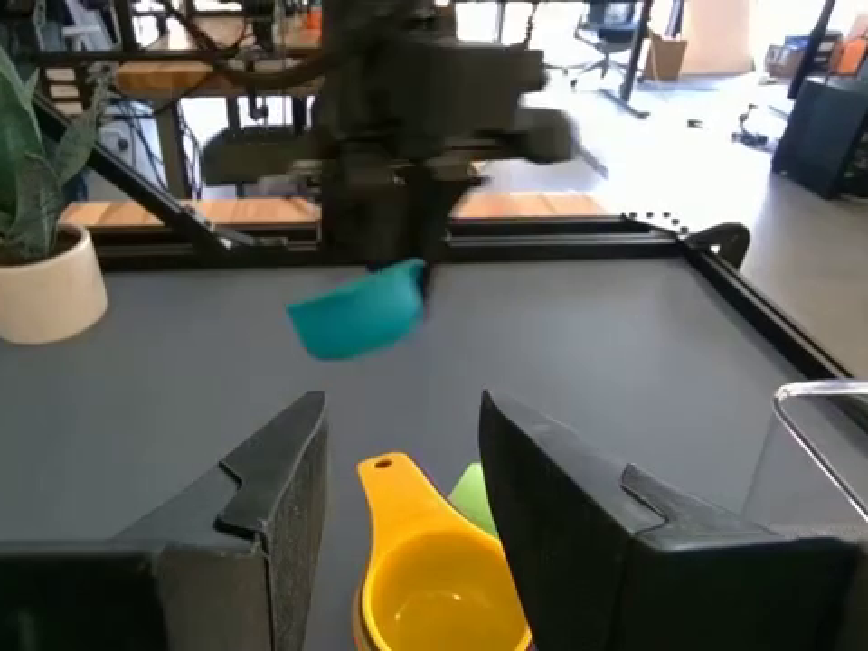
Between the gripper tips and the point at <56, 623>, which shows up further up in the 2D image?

The gripper tips.

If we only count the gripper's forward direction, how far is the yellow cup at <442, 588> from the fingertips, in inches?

~4.4 inches.

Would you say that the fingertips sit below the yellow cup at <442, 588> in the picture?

No.

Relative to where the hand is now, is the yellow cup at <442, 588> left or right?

Right.

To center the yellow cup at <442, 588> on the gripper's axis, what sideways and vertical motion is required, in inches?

Right: 1.0 inches, down: 5.9 inches.

